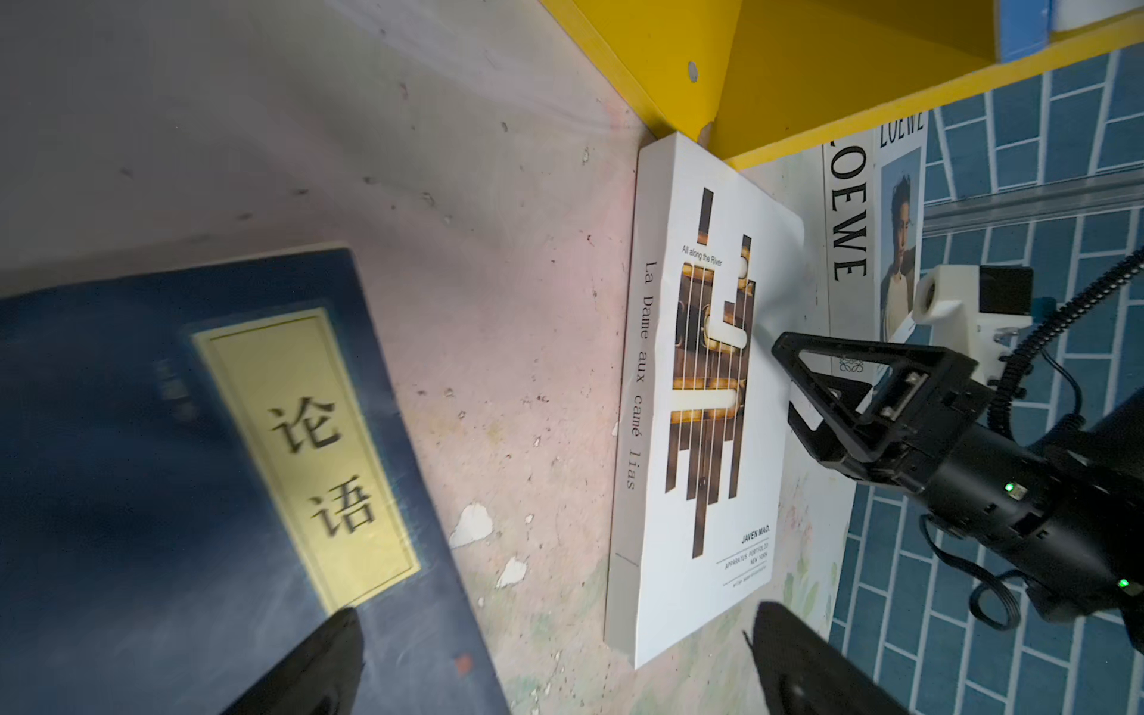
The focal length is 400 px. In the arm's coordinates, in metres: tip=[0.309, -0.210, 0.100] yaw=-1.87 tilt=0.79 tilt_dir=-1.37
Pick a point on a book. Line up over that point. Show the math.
Book: at (717, 244)
Going straight down, the gripper lands at: (429, 525)
Error right in the image: about 0.177 m
Error up in the image: about 0.113 m
Image right, in the arm's axes = (cos(yaw), sin(yaw)) = (cos(-1.87), sin(-1.87)) = (-0.295, -0.956)
Image up, in the arm's axes = (-sin(yaw), cos(yaw)) = (0.956, -0.295)
Move = error right * image right + error up * image up = 0.177 * (-0.295, -0.956) + 0.113 * (0.956, -0.295) = (0.056, -0.203) m
New position = tip + move = (0.309, -0.210) + (0.056, -0.203) = (0.365, -0.413) m
Distance to move = sqrt(0.056^2 + (-0.203)^2) = 0.211 m
Lined up before moving (within 0.02 m)? 0.211 >= 0.02, so no
